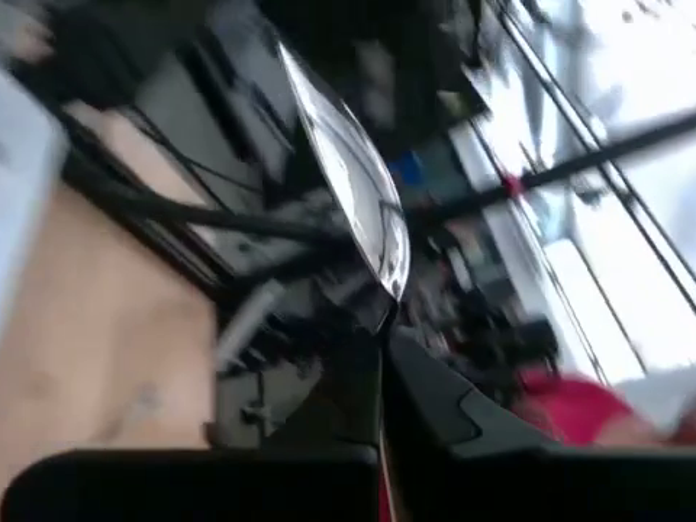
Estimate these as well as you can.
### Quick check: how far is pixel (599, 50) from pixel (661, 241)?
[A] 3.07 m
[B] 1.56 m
[B] 1.56 m

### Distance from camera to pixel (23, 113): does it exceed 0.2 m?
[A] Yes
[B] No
[A] Yes

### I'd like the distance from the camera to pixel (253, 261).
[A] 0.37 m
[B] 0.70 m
[B] 0.70 m

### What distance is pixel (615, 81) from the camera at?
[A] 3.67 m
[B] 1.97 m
[A] 3.67 m

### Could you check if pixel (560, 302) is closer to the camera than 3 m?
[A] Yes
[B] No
[B] No

